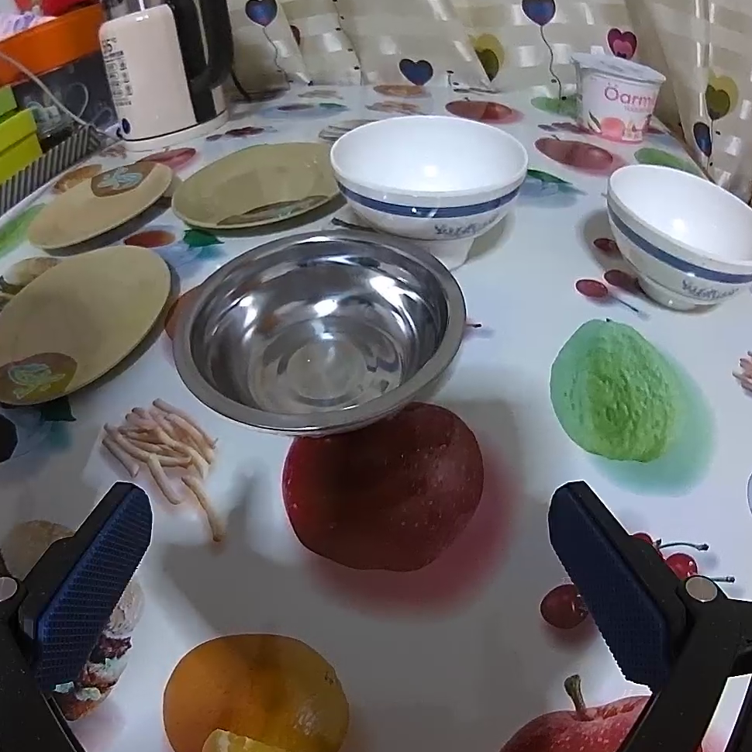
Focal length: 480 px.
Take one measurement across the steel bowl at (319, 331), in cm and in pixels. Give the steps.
Physical size ≈ 12.6 cm
Edge pixels: (175, 333), (462, 333)
Size in the image = 462 − 175 = 287 px
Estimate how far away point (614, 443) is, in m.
0.186
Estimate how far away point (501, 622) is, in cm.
14.1
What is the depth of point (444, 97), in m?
0.563
